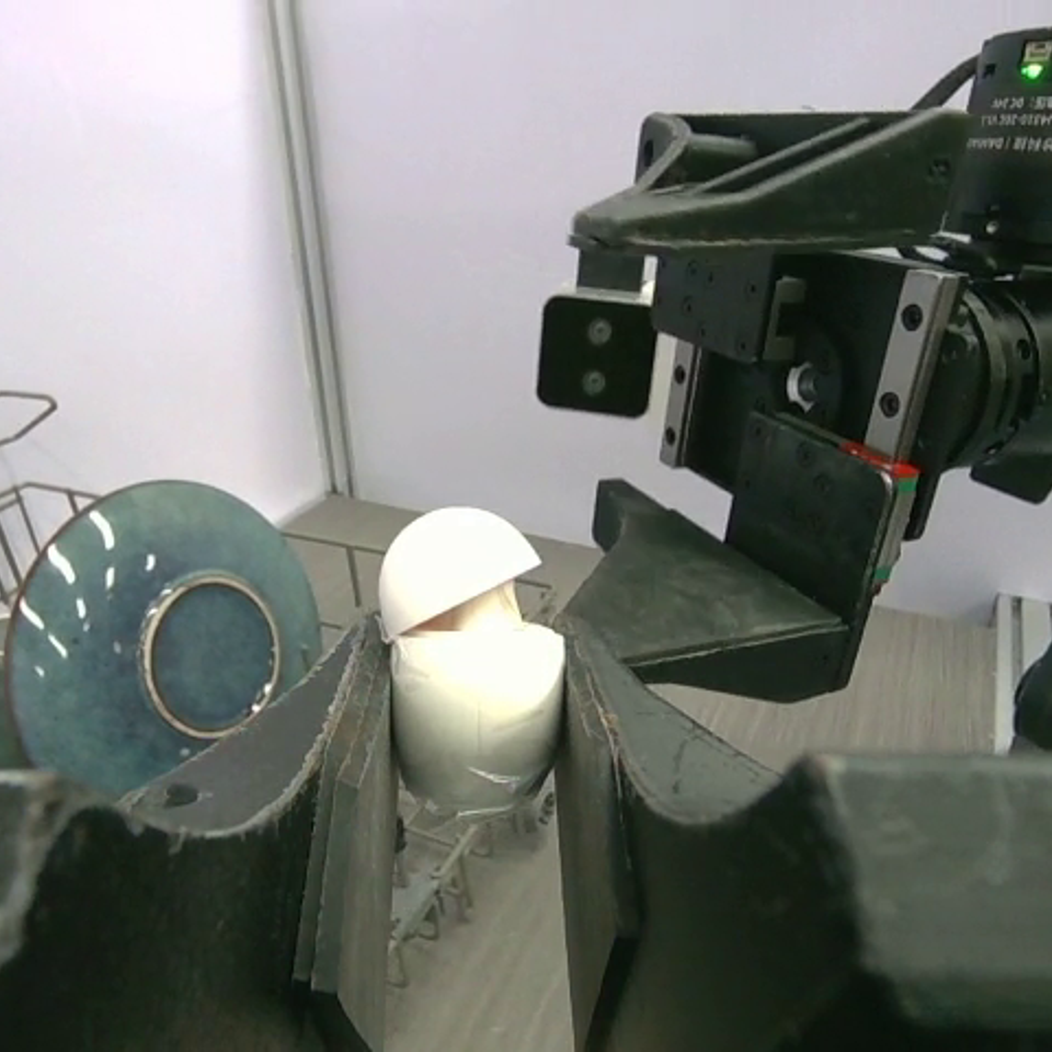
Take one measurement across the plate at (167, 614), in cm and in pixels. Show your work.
Real span: about 18.7 cm
Edge pixels: (12, 709), (287, 541)
Apparent span = sqrt((287 - 12)^2 + (709 - 541)^2) = 322 px
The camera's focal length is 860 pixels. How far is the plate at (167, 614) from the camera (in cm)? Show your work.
Depth = focal length * real span / apparent span = 860 * 18.7 / 322 = 49.9 cm
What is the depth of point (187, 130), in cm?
78.4
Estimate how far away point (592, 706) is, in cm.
9.9
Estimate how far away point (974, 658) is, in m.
0.69
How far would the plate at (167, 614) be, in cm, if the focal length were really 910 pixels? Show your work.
Depth = focal length * real span / apparent span = 910 * 18.7 / 322 = 52.8 cm
